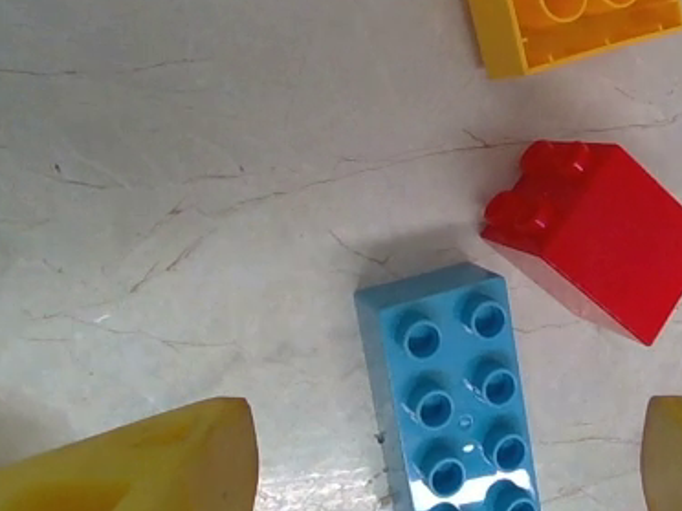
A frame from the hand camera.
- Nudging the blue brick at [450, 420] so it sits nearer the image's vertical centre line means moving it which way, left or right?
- left
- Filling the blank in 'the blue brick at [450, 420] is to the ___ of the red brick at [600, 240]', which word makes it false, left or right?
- right
